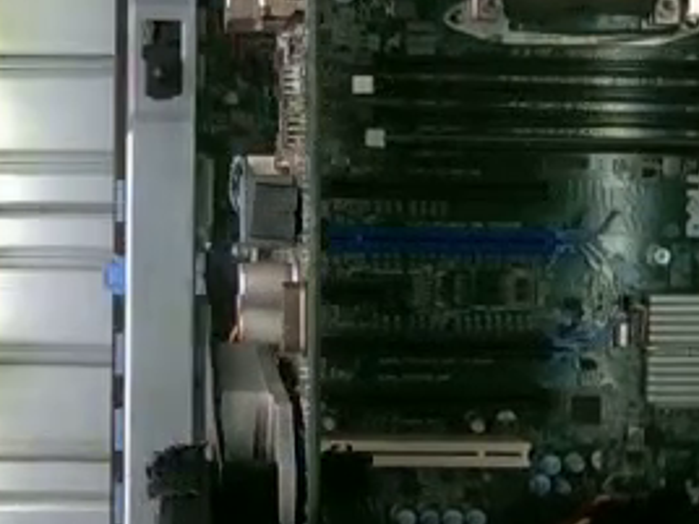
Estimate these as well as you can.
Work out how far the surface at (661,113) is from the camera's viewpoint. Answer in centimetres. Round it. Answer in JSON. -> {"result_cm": 42}
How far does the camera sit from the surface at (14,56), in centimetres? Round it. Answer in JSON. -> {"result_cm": 40}
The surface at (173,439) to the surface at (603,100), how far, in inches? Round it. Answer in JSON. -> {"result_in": 10}
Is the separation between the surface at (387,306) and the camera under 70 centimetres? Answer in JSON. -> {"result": true}
